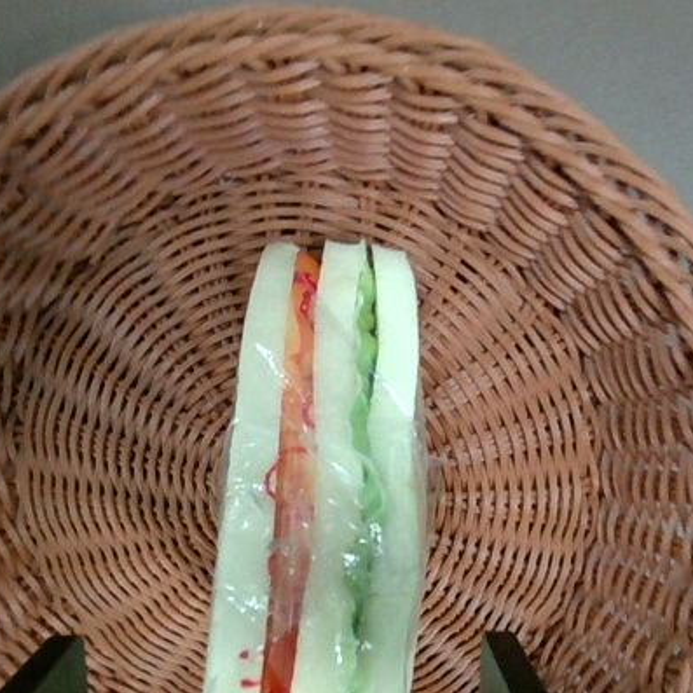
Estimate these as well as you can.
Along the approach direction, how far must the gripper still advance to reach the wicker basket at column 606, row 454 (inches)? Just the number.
3.0
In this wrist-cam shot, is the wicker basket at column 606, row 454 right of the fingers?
yes
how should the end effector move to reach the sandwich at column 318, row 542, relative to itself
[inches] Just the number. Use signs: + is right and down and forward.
[0.0, -1.0, 0.0]
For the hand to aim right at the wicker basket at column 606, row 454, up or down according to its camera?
up
